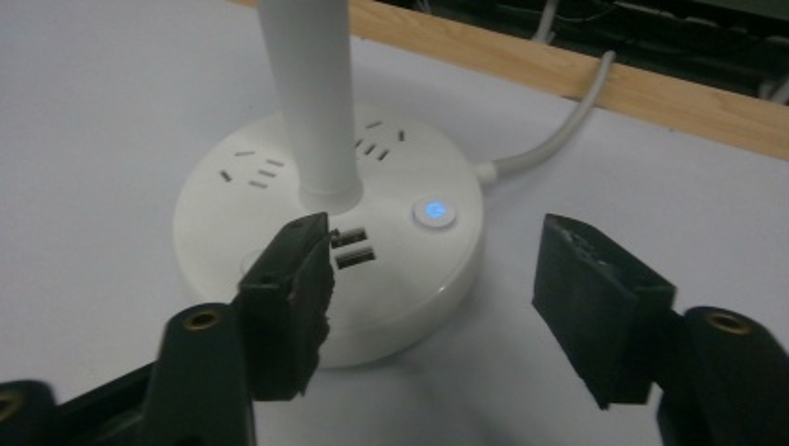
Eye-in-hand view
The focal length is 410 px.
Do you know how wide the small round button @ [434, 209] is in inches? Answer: 0.6 in
